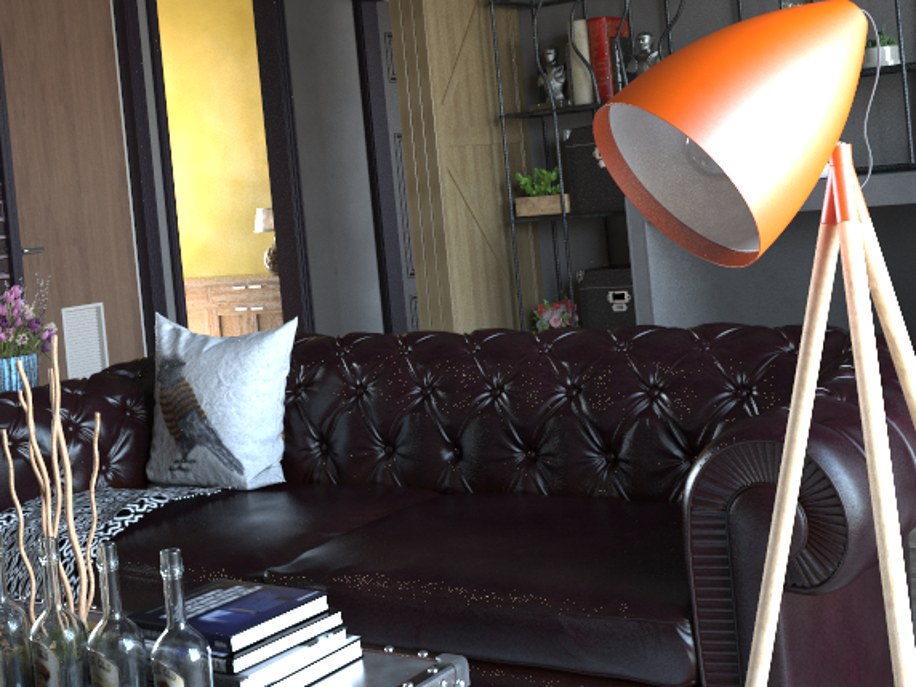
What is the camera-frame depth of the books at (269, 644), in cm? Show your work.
Edges: (213, 667), (341, 619)
True size parallel to the image plane ≈ 22.6 cm
Apparent size = sqrt((341 - 213)^2 + (667 - 619)^2) = 137 px
Focal length ≈ 1420 px
Depth = focal length * true size / apparent size = 1420 * 22.6 / 137 = 234.2 cm
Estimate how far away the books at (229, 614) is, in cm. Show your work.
Edges: (131, 617), (327, 606)
True size parallel to the image plane ≈ 32.5 cm
Apparent size = sqrt((327 - 131)^2 + (617 - 606)^2) = 196 px
Depth = focal length * true size / apparent size = 1420 * 32.5 / 196 = 235.5 cm
